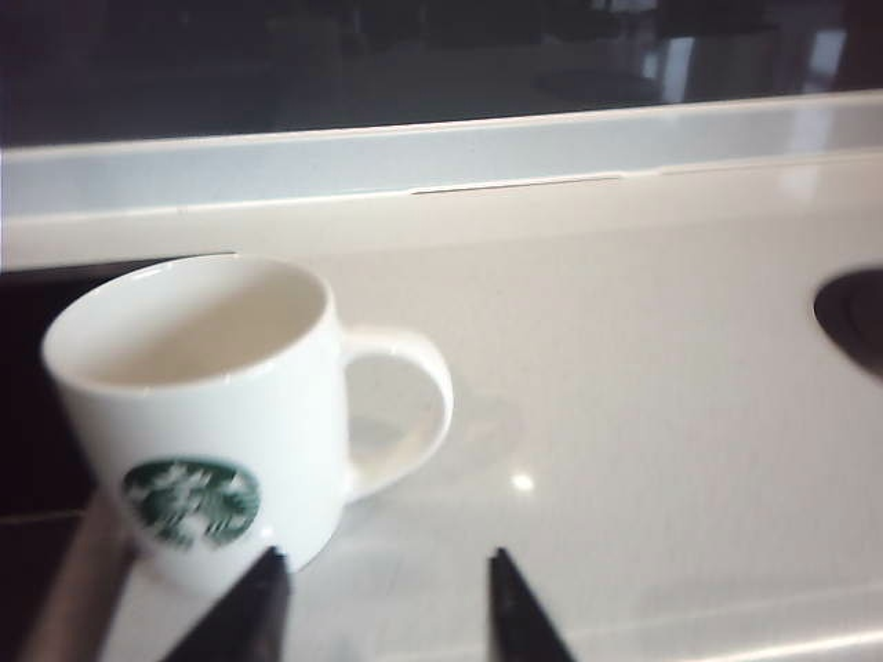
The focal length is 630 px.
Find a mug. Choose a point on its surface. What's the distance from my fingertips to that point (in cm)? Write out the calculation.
Where the fingertips would meet: pixel (390, 573), depth ≈ 9.6 cm
Mug: pixel (209, 415), depth ≈ 16.7 cm
Forward = object depth − fingertip depth = 16.7 − 9.6 = 7.1 cm
Right of the fingertips ≈ -5.5 cm
Down from the fingertips ≈ -1.4 cm
Distance = √(forward² + right² + down²) = √(7.1² + (-5.5)² + (-1.4)²) = 9.1 cm
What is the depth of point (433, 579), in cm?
21.8
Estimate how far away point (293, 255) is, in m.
0.445
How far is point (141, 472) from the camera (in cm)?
17.6
